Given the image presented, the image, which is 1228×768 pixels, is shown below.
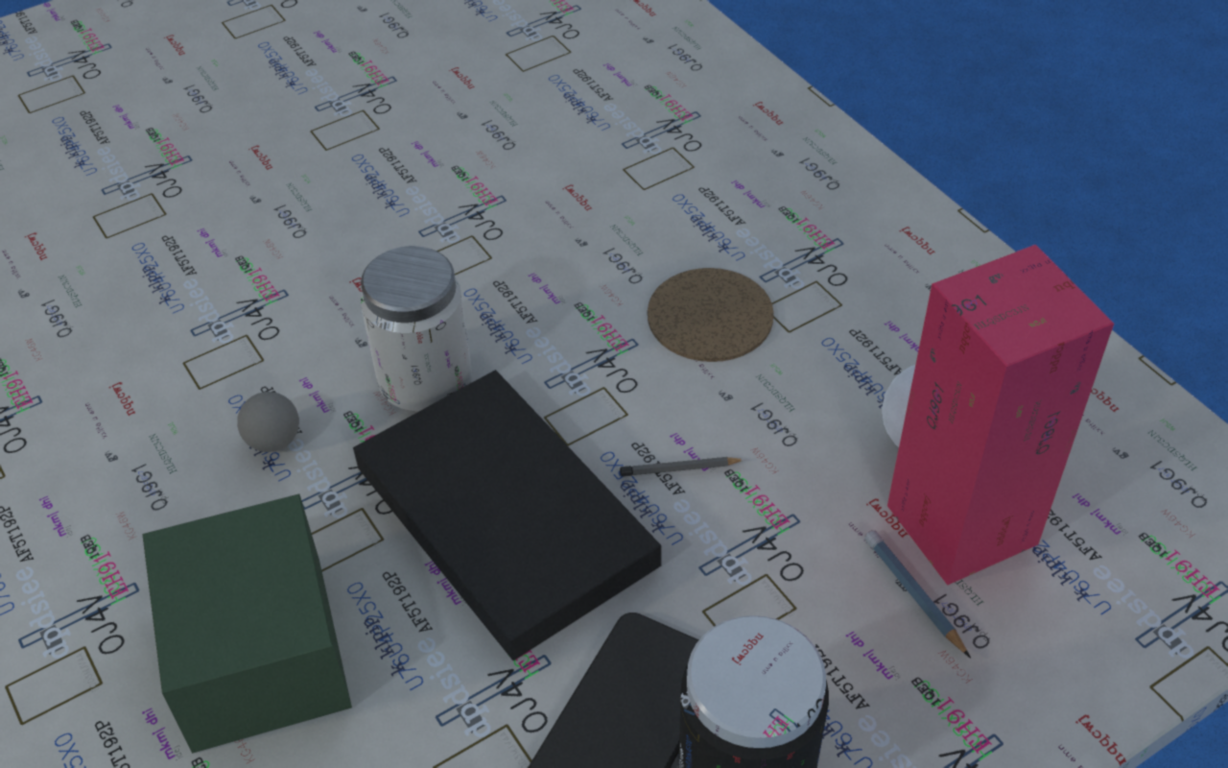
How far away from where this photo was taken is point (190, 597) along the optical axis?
2.853 feet

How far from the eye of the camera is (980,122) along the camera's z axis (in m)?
2.446

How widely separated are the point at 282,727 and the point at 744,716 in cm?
30.7

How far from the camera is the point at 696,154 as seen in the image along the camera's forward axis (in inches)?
49.12

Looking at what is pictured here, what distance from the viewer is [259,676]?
846mm

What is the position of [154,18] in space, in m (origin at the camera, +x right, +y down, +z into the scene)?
(-0.441, -0.351, 1.397)

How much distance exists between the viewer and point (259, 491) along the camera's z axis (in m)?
1.015

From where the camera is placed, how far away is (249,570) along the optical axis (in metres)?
0.882

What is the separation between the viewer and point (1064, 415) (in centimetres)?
86.1

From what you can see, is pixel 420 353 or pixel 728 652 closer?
pixel 728 652

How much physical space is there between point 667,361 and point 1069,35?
1.807 meters

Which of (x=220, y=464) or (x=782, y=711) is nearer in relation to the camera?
(x=782, y=711)

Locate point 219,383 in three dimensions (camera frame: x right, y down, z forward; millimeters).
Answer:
(-294, 0, 1083)

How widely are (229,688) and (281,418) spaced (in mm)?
227

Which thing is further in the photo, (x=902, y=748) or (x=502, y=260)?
(x=502, y=260)

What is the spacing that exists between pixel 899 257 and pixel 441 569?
45.2 cm

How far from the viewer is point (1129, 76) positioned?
252.1 cm
